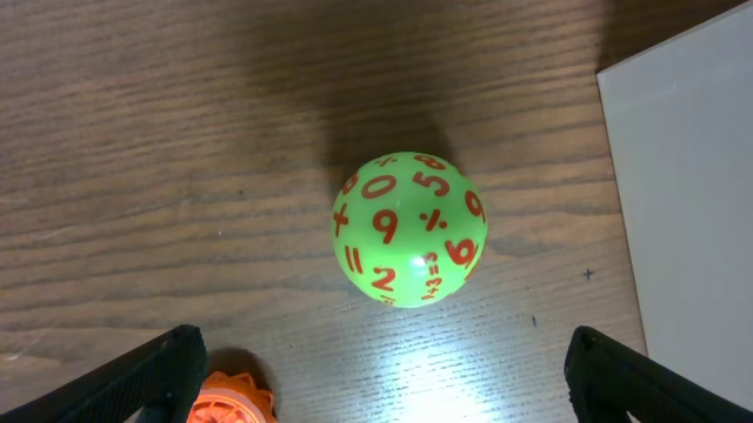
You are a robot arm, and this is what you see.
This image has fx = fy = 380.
- Working left-to-right across the frame, which of the green numbered ball and the orange toy gets handled last, the green numbered ball or the orange toy?
- The green numbered ball.
- Relative to the orange toy, is a leftward gripper move in the camera view a move away from or toward it?
- Toward.
